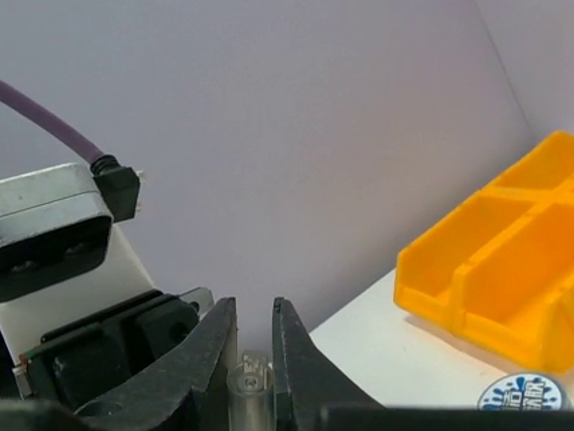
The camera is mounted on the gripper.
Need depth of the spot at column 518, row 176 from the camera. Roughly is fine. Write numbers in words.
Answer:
six hundred eighty-seven millimetres
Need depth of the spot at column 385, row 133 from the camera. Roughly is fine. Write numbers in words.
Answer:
eight hundred twenty-seven millimetres
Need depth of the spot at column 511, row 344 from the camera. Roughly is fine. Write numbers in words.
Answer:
four hundred sixty-nine millimetres
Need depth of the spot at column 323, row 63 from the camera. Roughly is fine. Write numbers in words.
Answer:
seven hundred eighty-one millimetres
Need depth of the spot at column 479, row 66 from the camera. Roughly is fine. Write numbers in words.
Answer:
eight hundred sixty-nine millimetres
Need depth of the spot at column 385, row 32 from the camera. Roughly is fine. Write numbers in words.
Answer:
eight hundred eight millimetres
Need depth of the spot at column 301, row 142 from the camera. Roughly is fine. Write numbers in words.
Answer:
seven hundred eighty-three millimetres
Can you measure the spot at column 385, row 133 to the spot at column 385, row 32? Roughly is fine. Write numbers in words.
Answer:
one hundred forty-nine millimetres
